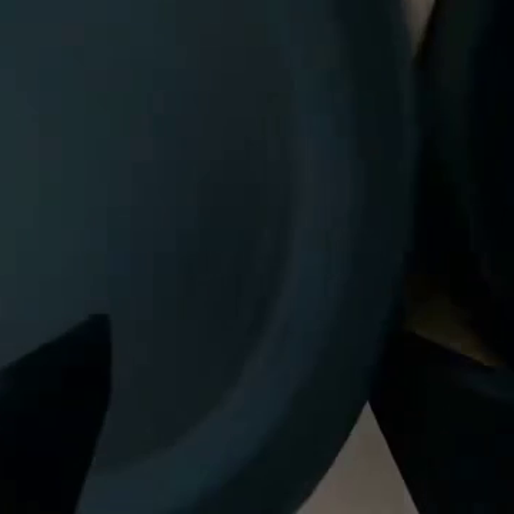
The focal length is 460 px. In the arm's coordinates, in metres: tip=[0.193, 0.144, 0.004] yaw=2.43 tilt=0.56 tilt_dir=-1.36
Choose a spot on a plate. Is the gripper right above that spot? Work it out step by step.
Plate: at (99, 186)
Spot straight below the gripper: (264, 333)
Gap right in the picture ≈ -0.055 m
Gap up in the picture ≈ 0.042 m
Picture right, in the arm's axes = (cos(yaw), sin(yaw)) = (cos(2.43), sin(2.43)) = (-0.757, 0.653)
Picture up, in the arm's axes = (-sin(yaw), cos(yaw)) = (-0.653, -0.757)
Move = gap right · picture right + gap up · picture up = -0.055 · (-0.757, 0.653) + 0.042 · (-0.653, -0.757) = (0.014, -0.068) m
Target = tip + move = (0.193, 0.144) + (0.014, -0.068) = (0.207, 0.076) m
Distance to move = √(0.014² + (-0.068)²) = 0.069 m
Lined up (within 0.02 m)? 0.069 ≥ 0.02, so no
